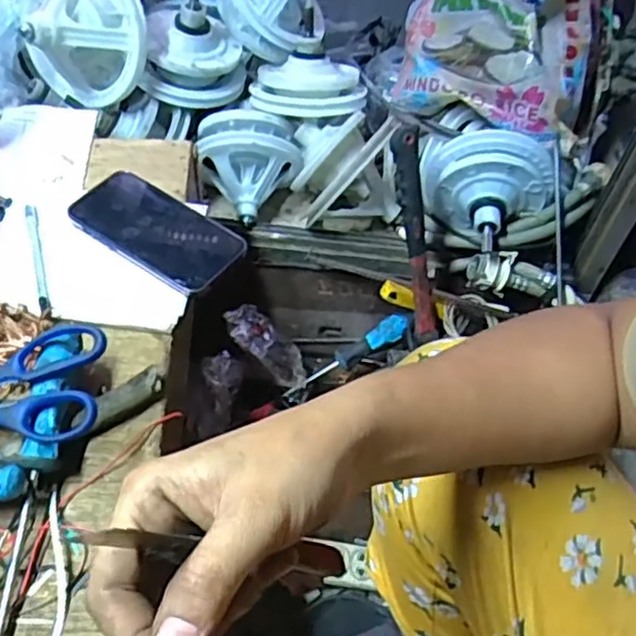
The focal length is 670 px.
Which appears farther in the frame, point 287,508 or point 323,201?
point 323,201

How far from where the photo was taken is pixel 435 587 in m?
0.476

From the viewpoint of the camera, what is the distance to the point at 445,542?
43.1 cm

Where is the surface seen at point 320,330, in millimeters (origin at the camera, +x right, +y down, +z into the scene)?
(4, 17, 875)

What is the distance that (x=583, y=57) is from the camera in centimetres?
75.5

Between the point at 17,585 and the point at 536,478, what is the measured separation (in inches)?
13.77

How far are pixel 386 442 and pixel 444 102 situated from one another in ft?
2.041

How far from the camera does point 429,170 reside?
0.778 metres

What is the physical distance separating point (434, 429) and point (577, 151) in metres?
0.621

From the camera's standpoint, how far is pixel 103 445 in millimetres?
515

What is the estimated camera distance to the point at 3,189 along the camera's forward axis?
666mm

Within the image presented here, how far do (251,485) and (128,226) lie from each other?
43.9 centimetres

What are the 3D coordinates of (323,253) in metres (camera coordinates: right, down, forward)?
(0.007, -0.081, 0.851)

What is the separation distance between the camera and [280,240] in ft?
2.795

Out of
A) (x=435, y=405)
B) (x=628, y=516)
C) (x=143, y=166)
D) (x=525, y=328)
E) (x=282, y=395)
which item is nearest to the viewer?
(x=435, y=405)

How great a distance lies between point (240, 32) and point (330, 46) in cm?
18.4

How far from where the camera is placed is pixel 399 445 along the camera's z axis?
11.79 inches

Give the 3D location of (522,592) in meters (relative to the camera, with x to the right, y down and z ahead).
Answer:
(0.128, 0.173, 0.414)

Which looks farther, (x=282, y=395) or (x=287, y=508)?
(x=282, y=395)

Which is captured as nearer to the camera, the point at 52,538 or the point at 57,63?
the point at 52,538

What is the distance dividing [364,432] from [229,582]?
0.287 feet

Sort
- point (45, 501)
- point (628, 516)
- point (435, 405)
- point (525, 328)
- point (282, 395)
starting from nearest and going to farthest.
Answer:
point (435, 405)
point (525, 328)
point (628, 516)
point (45, 501)
point (282, 395)

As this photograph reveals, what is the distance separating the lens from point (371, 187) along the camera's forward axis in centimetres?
82.5
